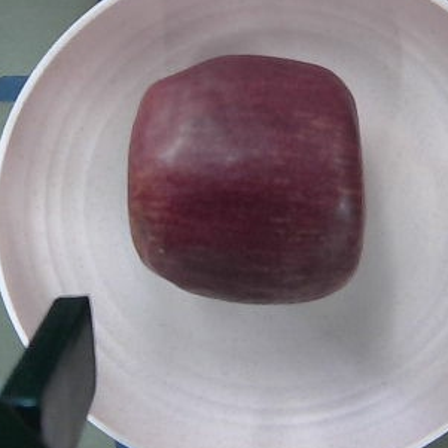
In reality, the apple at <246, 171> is 6 cm wide.
